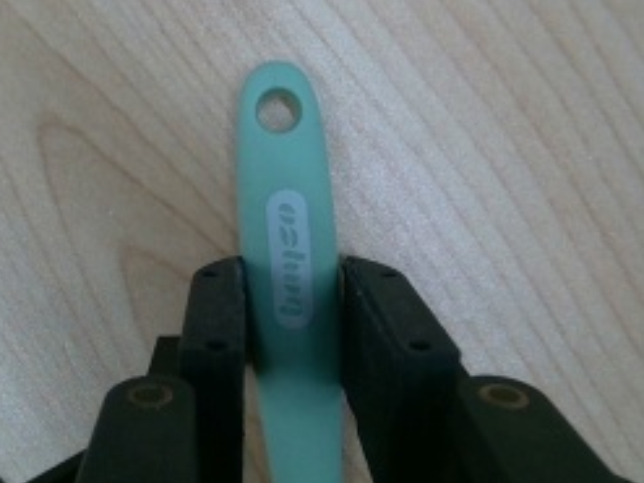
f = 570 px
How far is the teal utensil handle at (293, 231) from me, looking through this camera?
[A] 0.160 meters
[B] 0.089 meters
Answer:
[B] 0.089 meters
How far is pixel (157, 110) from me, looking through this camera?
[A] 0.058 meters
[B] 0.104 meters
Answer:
[B] 0.104 meters
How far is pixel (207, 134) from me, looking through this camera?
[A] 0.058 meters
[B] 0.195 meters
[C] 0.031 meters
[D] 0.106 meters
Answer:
[D] 0.106 meters
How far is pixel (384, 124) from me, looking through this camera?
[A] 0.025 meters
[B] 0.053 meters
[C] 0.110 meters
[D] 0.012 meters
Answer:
[C] 0.110 meters
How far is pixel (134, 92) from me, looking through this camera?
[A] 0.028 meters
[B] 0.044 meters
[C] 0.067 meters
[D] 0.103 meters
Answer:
[D] 0.103 meters
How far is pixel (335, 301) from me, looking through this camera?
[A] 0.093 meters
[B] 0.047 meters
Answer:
[A] 0.093 meters
